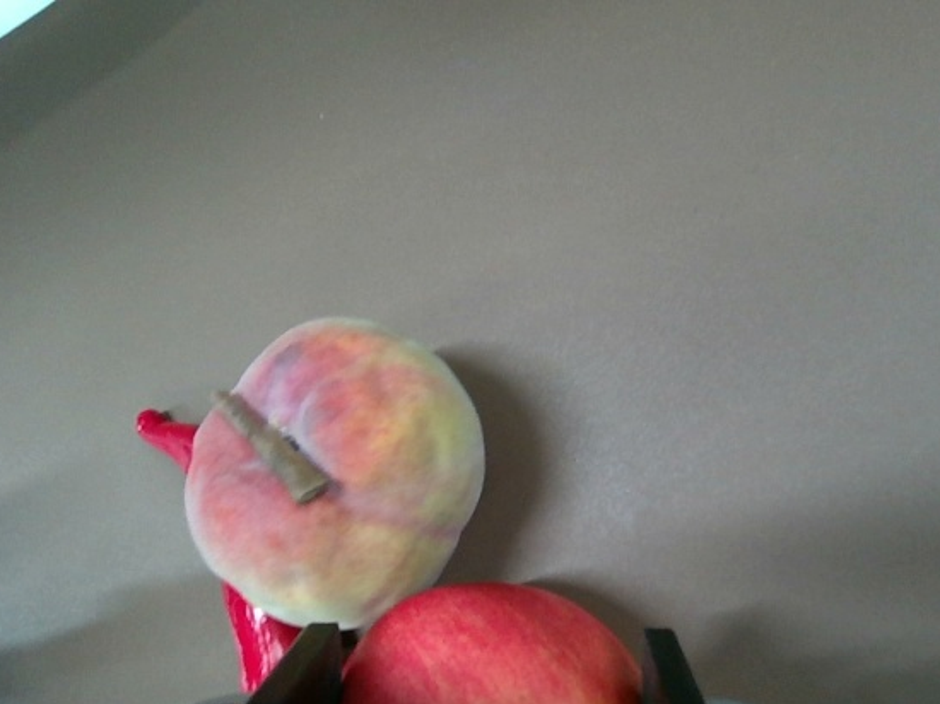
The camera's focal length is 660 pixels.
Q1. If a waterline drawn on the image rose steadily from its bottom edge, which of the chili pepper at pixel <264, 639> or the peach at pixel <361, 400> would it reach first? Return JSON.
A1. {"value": "the chili pepper"}

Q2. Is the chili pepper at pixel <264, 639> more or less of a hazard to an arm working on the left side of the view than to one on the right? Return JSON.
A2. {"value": "more"}

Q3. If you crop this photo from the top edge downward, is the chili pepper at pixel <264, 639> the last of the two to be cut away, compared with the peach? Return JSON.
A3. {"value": "yes"}

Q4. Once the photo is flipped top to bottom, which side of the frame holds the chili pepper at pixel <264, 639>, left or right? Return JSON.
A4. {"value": "left"}

